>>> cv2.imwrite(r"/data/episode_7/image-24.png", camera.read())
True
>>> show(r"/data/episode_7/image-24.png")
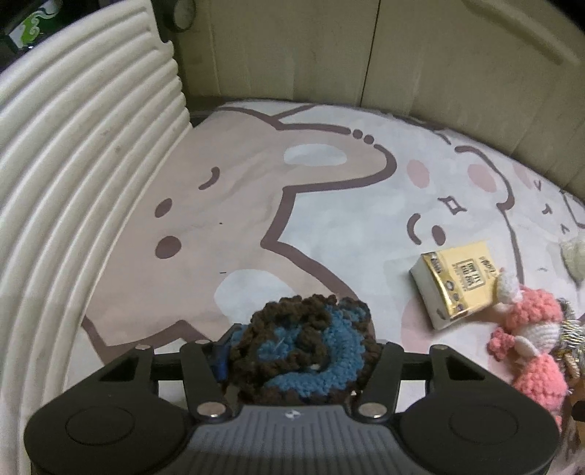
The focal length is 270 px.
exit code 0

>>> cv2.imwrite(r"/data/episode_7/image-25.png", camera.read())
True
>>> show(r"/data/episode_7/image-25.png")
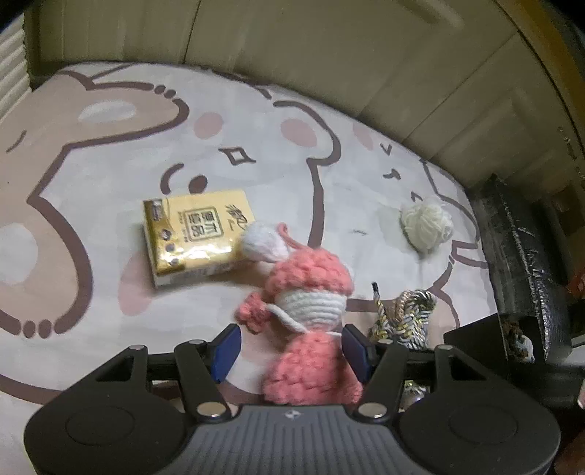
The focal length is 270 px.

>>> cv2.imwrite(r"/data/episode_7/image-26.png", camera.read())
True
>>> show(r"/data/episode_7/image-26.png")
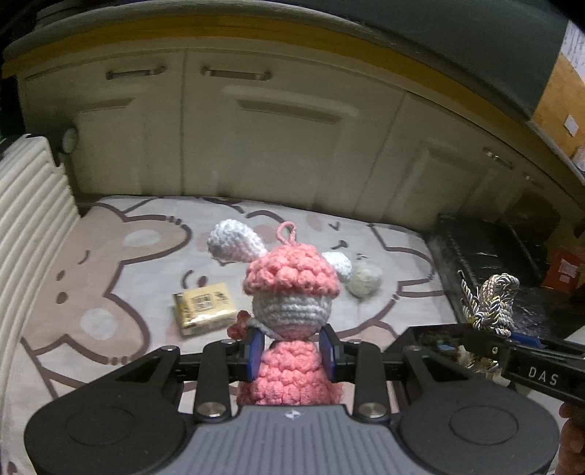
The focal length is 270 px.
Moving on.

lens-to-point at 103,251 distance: 0.36 m
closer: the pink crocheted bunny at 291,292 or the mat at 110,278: the pink crocheted bunny
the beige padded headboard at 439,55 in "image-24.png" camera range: 0.21 m
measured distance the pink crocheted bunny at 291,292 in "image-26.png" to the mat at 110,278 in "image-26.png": 0.35 m
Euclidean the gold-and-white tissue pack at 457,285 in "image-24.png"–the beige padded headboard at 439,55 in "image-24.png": 0.27 m
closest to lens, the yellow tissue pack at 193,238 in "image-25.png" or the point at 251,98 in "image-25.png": the yellow tissue pack at 193,238 in "image-25.png"
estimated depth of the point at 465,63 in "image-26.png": 0.25 m
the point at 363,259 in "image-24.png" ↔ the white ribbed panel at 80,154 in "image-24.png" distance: 0.24 m
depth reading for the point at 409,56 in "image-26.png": 0.27 m
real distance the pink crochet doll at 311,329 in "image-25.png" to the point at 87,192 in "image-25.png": 0.19 m
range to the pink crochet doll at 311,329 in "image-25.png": 0.16 m
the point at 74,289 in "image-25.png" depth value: 0.13 m
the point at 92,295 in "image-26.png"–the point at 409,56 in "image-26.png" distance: 0.57 m
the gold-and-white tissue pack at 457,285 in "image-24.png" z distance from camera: 0.16 m
